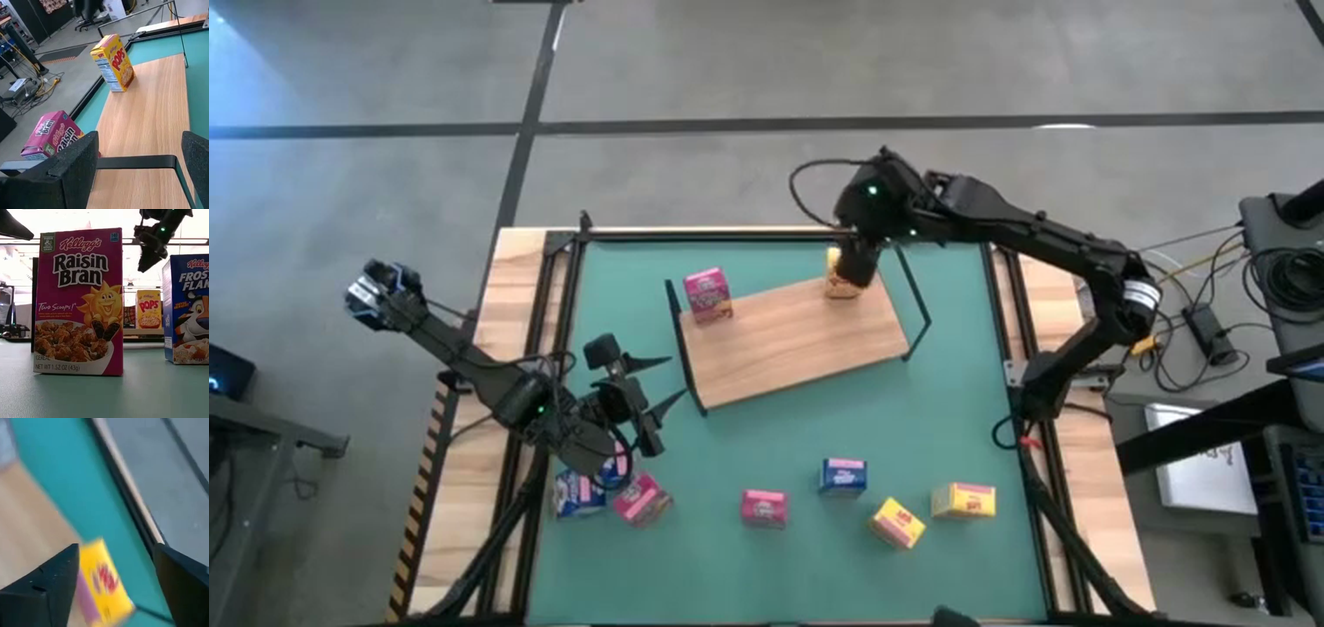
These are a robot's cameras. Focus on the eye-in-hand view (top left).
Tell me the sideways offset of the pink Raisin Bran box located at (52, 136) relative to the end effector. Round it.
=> Left 11 cm
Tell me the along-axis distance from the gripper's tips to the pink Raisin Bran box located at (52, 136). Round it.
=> 12 cm
